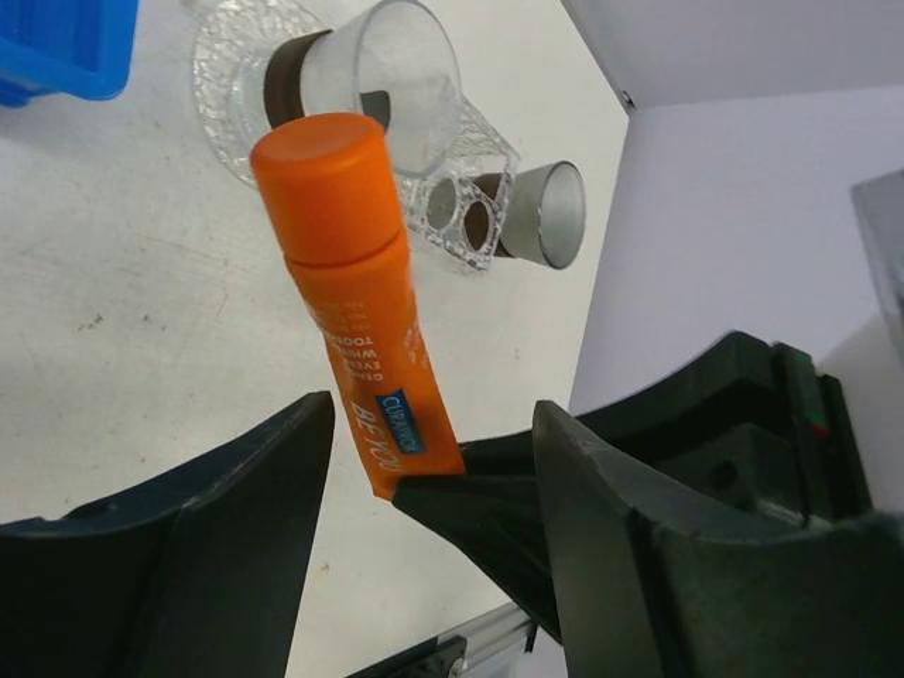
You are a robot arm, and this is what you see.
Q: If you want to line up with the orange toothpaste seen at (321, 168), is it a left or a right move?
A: Left
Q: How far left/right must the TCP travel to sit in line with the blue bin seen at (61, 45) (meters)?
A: 0.130 m left
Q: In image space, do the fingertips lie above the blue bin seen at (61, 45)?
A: No
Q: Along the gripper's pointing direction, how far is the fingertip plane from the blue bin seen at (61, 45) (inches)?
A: Approximately 4.5 in
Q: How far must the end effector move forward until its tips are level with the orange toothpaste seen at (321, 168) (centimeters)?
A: Approximately 0.8 cm
